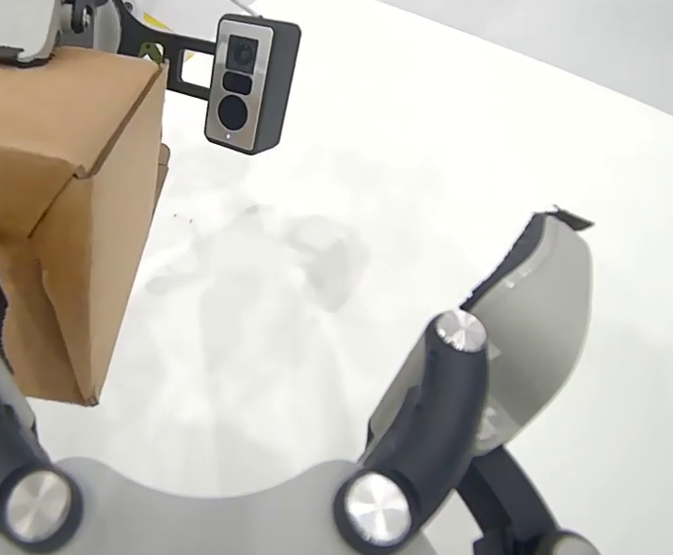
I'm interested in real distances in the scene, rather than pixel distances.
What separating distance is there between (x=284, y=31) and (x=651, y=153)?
333 mm

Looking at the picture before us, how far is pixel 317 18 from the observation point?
0.52 metres

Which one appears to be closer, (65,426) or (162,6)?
(65,426)

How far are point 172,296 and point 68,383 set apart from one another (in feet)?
1.06

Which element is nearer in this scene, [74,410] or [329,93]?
[74,410]

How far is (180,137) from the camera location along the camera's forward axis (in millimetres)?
506

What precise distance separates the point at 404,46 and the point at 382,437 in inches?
19.32

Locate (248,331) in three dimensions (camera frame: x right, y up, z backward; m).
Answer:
(-0.080, -0.048, -0.408)

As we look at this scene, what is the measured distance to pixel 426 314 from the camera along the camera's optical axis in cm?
38.4

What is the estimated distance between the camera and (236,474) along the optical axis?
1.214 ft

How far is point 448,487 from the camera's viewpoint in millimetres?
74

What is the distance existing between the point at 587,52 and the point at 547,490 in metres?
1.18

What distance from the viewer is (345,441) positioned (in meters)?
0.36

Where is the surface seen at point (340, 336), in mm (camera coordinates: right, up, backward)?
(0, -47, -392)

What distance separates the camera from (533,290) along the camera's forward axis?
0.295 feet

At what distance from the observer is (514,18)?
1.23 metres

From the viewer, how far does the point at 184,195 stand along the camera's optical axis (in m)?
0.48

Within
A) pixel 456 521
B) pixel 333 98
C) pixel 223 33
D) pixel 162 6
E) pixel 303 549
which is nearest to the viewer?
pixel 303 549

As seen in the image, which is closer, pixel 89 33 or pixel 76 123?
pixel 76 123

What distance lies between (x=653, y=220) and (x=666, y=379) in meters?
0.12

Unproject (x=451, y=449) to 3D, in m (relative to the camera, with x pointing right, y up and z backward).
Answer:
(0.016, -0.025, -0.074)

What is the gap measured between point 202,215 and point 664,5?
134.6cm

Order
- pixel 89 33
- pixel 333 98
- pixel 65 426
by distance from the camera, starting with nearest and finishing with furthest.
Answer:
pixel 89 33, pixel 65 426, pixel 333 98
